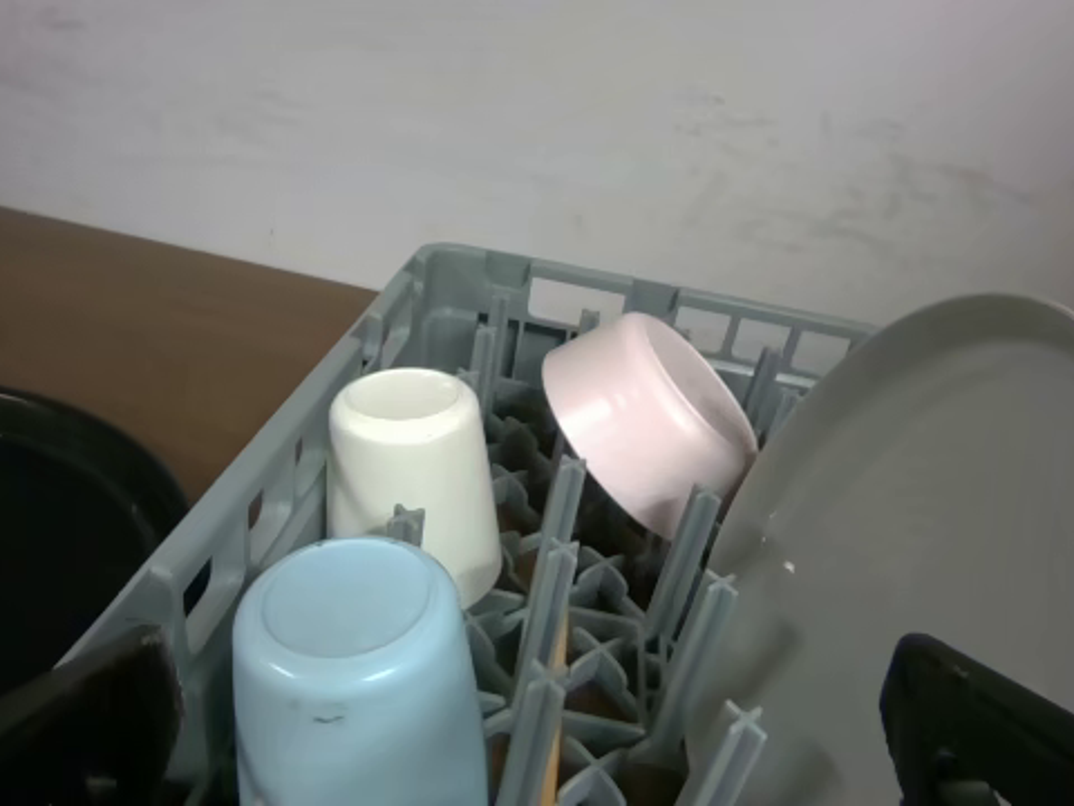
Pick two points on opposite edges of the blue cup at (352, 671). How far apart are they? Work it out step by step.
Physical span ≈ 5.7 cm
Opposite edges: (233, 671), (473, 671)
Apparent span = 473 − 233 = 240 px
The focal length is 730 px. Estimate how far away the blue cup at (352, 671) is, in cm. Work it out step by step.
Distance from the camera = focal length × physical span / apparent span = 730 × 5.7 / 240 = 17.3 cm
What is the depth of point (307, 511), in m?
0.271
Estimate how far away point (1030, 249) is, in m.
0.533
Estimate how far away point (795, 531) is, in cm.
30.2
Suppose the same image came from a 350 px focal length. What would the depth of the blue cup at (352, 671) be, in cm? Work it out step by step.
Distance from the camera = focal length × physical span / apparent span = 350 × 5.7 / 240 = 8.3 cm
